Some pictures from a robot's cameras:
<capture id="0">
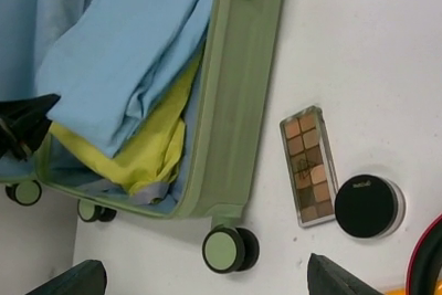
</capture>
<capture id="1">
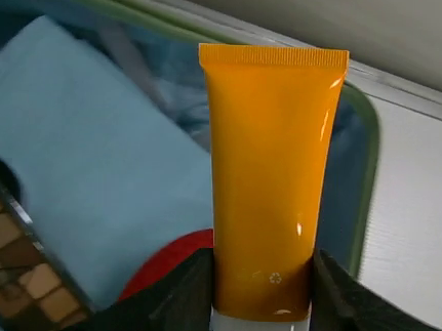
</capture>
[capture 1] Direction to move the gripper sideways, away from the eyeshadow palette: right.
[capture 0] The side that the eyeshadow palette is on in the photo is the right.
